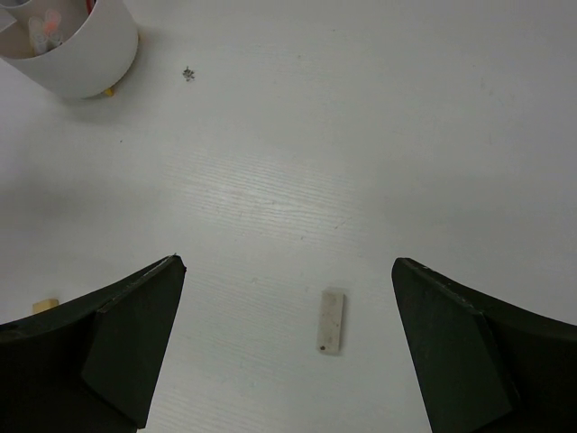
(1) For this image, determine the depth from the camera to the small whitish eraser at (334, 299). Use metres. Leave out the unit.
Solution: 0.330
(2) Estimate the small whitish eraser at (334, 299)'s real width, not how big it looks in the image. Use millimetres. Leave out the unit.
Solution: 20
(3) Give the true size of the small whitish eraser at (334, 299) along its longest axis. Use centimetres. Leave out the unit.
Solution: 5.7
